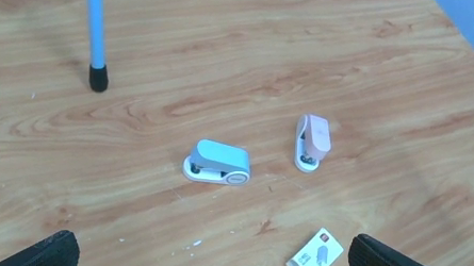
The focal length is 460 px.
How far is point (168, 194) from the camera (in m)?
0.452
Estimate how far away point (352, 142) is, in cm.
56.0
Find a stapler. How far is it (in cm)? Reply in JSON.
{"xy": [216, 164], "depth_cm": 44.3}
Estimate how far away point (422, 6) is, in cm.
75.7
